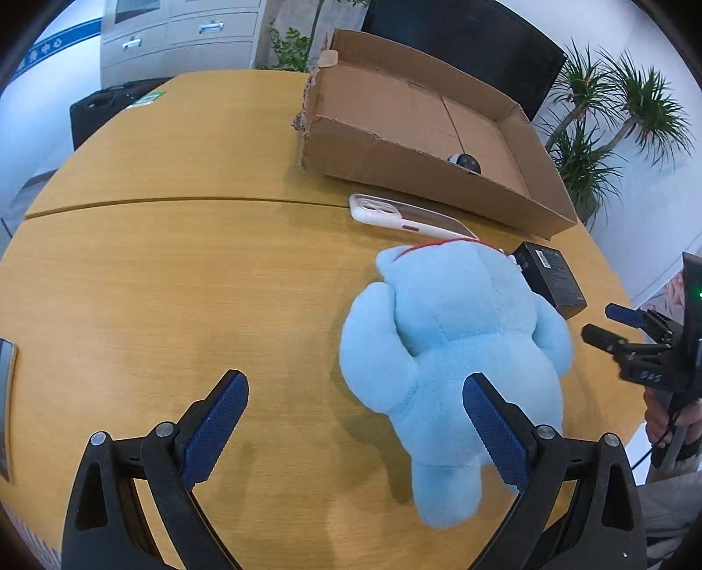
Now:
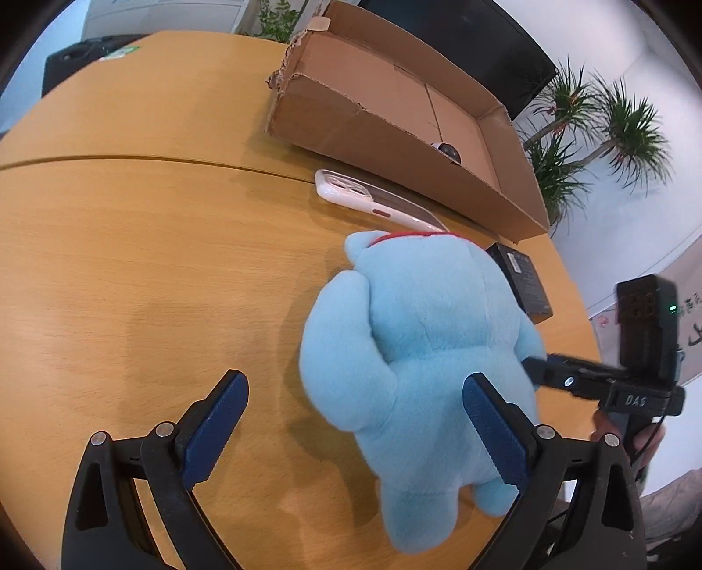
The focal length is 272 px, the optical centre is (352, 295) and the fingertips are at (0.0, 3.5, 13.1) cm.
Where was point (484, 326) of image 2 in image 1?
[492, 317]
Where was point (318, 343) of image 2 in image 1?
[351, 344]
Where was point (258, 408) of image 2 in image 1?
[309, 401]
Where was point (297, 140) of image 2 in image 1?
[328, 170]
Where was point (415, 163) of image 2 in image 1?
[436, 178]
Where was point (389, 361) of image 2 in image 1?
[415, 354]
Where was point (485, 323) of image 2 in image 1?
[493, 313]
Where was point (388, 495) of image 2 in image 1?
[416, 470]
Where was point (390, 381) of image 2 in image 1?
[412, 370]
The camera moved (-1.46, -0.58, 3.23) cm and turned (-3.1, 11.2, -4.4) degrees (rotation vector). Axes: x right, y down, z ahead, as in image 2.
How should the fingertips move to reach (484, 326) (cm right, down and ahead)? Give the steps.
Same point in image 1: (492, 317)
Lens distortion: too large to triangulate
Depth ≈ 13.4 cm
Right of the camera ≈ 7.1 cm
Down from the camera ≈ 1.7 cm
From the fingertips = (right, down, depth) - fingertips = (7.1, 1.7, 13.4) - (0.0, 3.5, 13.1) = (7.1, -1.8, 0.3) cm
Would the fingertips close on that exact spot? no
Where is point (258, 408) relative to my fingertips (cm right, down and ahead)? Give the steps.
Same point in image 1: (309, 401)
Lens distortion: too large to triangulate
Depth ≈ 14.9 cm
Right of the camera ≈ -5.8 cm
Down from the camera ≈ 6.9 cm
From the fingertips = (right, down, depth) - fingertips = (-5.8, 6.9, 14.9) - (0.0, 3.5, 13.1) = (-5.8, 3.4, 1.8) cm
Would the fingertips close on that exact spot? no
